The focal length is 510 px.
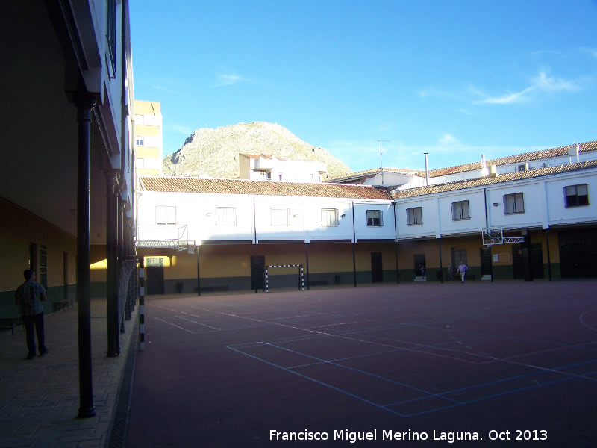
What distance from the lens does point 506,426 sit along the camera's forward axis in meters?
4.85

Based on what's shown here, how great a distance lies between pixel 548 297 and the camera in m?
18.4

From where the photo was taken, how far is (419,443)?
4535 mm

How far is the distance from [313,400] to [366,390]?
0.74 meters

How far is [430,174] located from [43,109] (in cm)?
5685

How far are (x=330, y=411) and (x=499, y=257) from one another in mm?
31876

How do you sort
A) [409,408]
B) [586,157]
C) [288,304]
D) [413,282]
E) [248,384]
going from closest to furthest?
[409,408] < [248,384] < [288,304] < [413,282] < [586,157]

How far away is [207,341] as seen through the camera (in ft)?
36.3

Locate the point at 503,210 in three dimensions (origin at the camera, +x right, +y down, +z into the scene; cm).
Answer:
(1302, -83, 3212)

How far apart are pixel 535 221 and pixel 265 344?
83.4ft

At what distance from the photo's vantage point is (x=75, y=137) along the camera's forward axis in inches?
305

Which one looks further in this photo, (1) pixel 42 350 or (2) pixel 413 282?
(2) pixel 413 282

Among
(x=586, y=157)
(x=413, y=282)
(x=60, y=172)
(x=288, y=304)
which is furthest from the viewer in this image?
(x=586, y=157)

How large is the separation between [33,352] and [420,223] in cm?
3070

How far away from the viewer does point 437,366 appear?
755 cm

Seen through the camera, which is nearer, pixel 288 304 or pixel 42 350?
pixel 42 350

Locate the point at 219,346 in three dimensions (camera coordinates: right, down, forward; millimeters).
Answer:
(-1628, 2500, 10352)

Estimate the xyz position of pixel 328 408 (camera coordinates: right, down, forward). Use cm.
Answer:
(34, 207, 569)

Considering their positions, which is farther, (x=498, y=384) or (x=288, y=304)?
(x=288, y=304)

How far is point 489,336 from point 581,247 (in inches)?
976

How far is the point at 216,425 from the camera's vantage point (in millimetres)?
5180

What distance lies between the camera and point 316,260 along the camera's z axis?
37.6m

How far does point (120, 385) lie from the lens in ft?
23.3
